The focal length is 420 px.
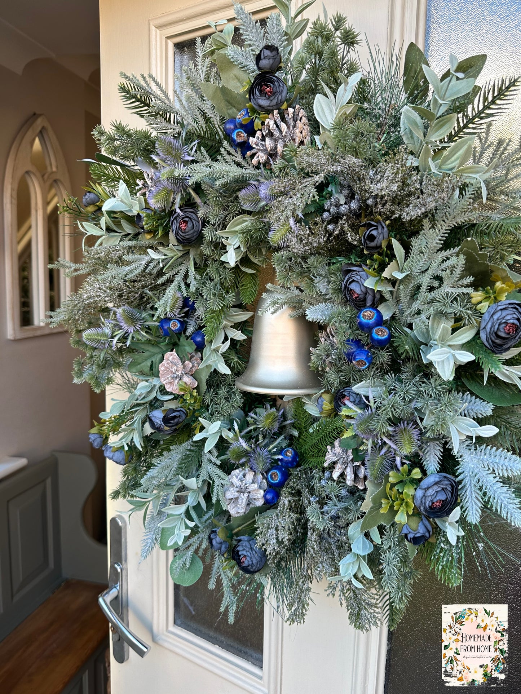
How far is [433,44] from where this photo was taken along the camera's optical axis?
2.17ft

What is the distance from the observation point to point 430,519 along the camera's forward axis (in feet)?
1.48

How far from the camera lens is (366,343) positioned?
0.47 m

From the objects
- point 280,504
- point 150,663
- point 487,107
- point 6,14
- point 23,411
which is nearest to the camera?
point 487,107

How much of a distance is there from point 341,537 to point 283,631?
0.45 meters

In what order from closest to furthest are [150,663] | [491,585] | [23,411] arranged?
[491,585] < [150,663] < [23,411]

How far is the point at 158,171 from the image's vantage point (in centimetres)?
56

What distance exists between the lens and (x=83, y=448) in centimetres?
273

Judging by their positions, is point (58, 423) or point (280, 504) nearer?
point (280, 504)

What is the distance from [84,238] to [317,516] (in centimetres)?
52

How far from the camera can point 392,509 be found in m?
0.44

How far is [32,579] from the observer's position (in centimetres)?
210

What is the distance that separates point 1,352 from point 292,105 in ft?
6.66

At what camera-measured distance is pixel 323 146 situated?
17.5 inches

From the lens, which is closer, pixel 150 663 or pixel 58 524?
pixel 150 663

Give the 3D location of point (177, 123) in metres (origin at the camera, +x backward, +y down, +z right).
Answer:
(-0.58, -0.31, -0.11)

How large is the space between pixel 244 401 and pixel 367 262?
314 millimetres

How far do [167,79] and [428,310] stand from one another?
2.35 ft

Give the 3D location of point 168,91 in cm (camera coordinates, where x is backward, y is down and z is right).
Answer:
(-82, -50, -18)

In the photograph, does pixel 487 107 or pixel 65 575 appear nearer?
pixel 487 107

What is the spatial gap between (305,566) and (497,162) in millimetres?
531

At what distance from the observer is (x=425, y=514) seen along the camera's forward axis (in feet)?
1.35

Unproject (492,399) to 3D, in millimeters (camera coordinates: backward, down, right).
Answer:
(-424, 53, 233)
